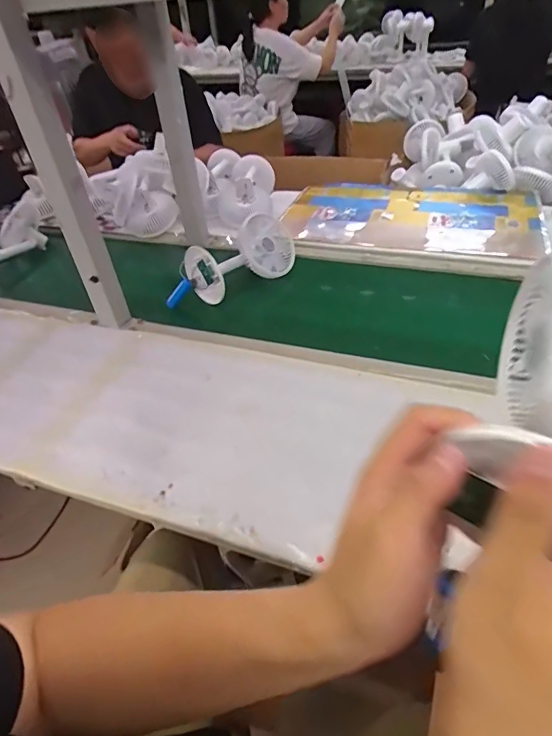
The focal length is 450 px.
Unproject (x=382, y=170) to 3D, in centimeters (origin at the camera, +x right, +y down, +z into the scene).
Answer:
(34.4, -63.9, 145.6)

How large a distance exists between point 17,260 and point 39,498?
0.796 metres

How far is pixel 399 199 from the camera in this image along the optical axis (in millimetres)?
1142

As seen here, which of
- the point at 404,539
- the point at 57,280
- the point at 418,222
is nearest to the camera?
the point at 404,539

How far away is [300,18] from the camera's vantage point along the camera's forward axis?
7.479ft

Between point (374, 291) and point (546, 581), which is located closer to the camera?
point (546, 581)

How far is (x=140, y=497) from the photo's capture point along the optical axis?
54.3 centimetres

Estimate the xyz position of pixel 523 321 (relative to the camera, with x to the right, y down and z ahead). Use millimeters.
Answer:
(202, -38, 367)

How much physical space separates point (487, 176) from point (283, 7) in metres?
1.433

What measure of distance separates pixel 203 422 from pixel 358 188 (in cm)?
86.9

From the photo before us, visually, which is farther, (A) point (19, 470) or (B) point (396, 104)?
(B) point (396, 104)

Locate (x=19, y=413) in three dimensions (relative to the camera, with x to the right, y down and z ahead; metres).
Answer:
(-0.388, 0.069, 0.680)

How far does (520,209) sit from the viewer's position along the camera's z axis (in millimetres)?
1019

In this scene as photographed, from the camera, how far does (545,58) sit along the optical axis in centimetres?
198.8

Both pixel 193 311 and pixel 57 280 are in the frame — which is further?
pixel 57 280

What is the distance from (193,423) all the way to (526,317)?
1.442ft

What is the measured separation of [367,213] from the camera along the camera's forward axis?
1.076 meters

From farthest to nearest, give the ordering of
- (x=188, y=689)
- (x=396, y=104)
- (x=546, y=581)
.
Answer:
1. (x=396, y=104)
2. (x=188, y=689)
3. (x=546, y=581)

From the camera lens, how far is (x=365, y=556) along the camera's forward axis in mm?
216

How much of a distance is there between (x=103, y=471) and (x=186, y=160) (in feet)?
2.250

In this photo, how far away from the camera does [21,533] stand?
58.74 inches

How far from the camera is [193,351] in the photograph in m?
0.753

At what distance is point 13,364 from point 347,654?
804 mm
